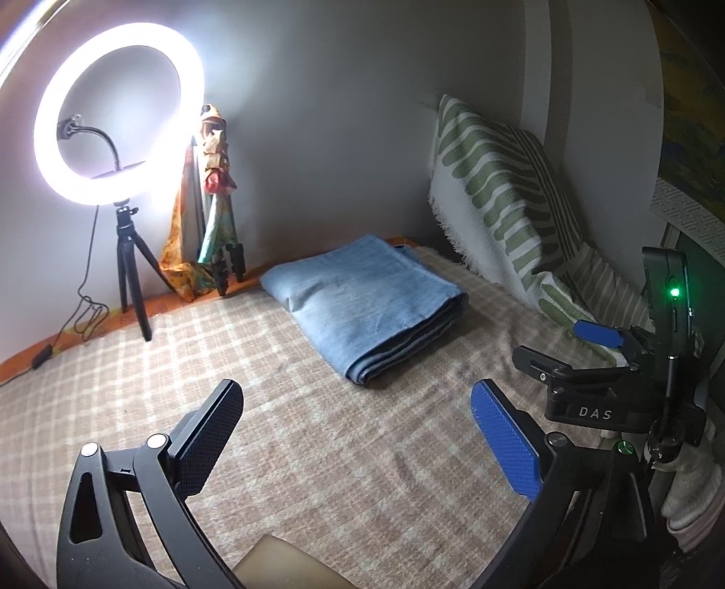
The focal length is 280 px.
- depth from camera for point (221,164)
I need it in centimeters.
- Maybe 31.2cm.
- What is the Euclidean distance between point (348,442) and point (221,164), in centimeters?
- About 36.8cm, straight-line.
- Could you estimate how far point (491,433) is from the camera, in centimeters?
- Depth: 8.1cm.
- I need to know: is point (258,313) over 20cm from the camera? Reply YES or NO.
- YES
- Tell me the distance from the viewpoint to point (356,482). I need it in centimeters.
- About 21.0cm from the camera.
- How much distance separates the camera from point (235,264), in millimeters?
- 464mm from the camera.
